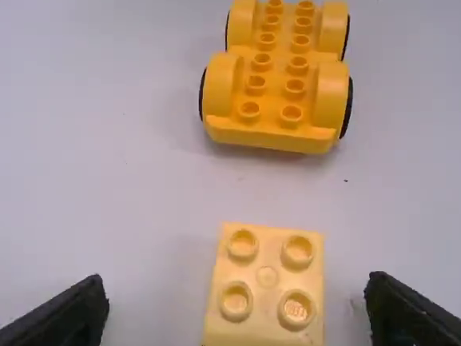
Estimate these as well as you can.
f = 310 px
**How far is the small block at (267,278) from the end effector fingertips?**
1.3 centimeters

